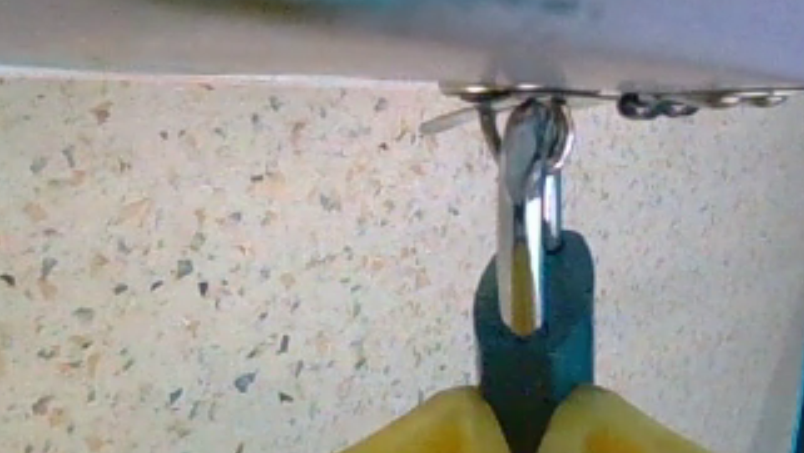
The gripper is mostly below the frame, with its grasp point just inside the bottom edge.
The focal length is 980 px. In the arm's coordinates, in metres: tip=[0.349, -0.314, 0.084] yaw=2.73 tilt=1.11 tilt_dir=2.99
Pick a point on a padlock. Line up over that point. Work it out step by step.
Padlock: at (537, 334)
Where the gripper would land: (42, 298)
Offset right in the picture ≈ -0.002 m
Offset up in the picture ≈ 0.014 m (as if seen from straight overhead; perspective puts the point's pixel below the landing spot)
Picture right, in the arm's axes = (cos(yaw), sin(yaw)) = (cos(2.73), sin(2.73)) = (-0.916, 0.400)
Picture up, in the arm's axes = (-sin(yaw), cos(yaw)) = (-0.400, -0.916)
Move = offset right × picture right + offset up × picture up = -0.002 × (-0.916, 0.400) + 0.014 × (-0.400, -0.916) = (-0.004, -0.014) m
Target = tip + move = (0.349, -0.314) + (-0.004, -0.014) = (0.345, -0.328) m
Distance to move = √((-0.004)² + (-0.014)²) = 0.015 m
Lined up before moving (within 0.02 m)? 0.015 < 0.02, so yes
